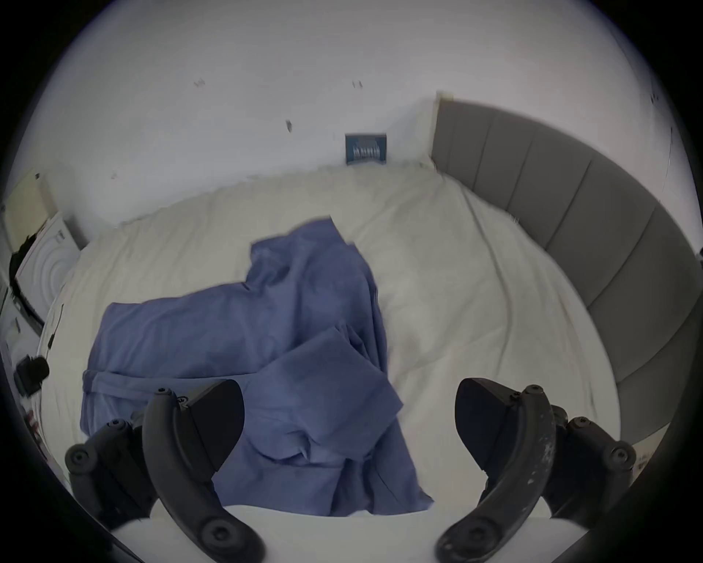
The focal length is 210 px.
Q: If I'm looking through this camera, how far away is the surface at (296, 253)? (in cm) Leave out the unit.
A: 30.9
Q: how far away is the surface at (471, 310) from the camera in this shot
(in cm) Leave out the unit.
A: 27.4
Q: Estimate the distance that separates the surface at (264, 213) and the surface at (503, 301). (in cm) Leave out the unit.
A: 54.2
